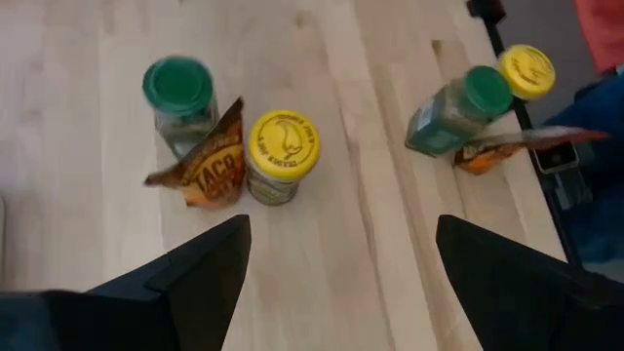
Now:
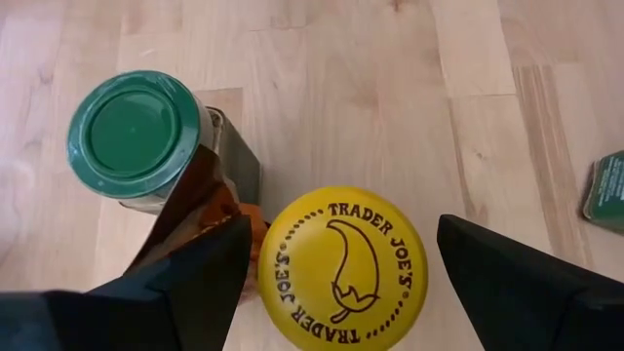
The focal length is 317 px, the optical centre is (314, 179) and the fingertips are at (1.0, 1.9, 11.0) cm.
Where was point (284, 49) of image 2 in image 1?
[228, 49]
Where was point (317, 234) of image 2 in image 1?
[273, 127]
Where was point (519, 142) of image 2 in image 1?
[374, 107]
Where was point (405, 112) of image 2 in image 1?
[309, 90]
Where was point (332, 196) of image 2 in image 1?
[278, 112]
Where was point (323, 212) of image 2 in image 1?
[274, 118]
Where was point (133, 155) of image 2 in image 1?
[180, 94]
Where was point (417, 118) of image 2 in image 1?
[316, 94]
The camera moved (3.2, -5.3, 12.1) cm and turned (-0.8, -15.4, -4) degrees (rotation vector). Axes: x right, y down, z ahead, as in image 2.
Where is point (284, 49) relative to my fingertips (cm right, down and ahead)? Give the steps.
In image 1: (228, 49)
Lens distortion: small
Corrected for the turn = (228, 49) rotated by (0.8, 15.4, 4) degrees = (324, 45)
Disparity in x = 324 - 284 = 40 px
Pixels from centre = 324 - 314 = 10 px
Depth = (focal length * move right - pixels from centre * move ahead) / disparity = (317 * 3.2 - 10 * 12.1) / 40 = (1014.4 - 121) / 40 = 893.4 / 40 = 22.3 cm
Right of the camera = (x - centre x) * depth / focal length = (284 - 314) * 22.3 / 317 = -2.1 cm
Down from the camera = (y - centre y) * depth / focal length = (49 - 179) * 22.3 / 317 = -9.1 cm
Offset = (right, down, depth) - fingertips = (-2.1, -9.1, 22.3) - (1.0, 1.9, 11.0) = (-3.1, -11.0, 11.3) cm
Between the fingers? no
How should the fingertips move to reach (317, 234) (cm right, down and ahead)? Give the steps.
In image 1: (273, 127)
Lens distortion: small
Corrected for the turn = (273, 127) rotated by (0.8, 15.4, 4) degrees = (363, 123)
Disparity in y = 123 - 234 = -111 px
Pixels from centre = 123 - 179 = -56 px
Depth = (focal length * move down - pixels from centre * move ahead) / disparity = (317 * (-5.3) - (-56) * 12.1) / (-111) = (-1680.1 - (-677.6)) / (-111) = -1002.5 / (-111) = 9.0 cm
Right of the camera = (x - centre x) * depth / focal length = (317 - 314) * 9.0 / 317 = 0.1 cm
Down from the camera = (y - centre y) * depth / focal length = (234 - 179) * 9.0 / 317 = 1.6 cm
Offset = (right, down, depth) - fingertips = (0.1, 1.6, 9.0) - (1.0, 1.9, 11.0) = (-0.9, -0.3, -2.0) cm
Between the fingers? yes
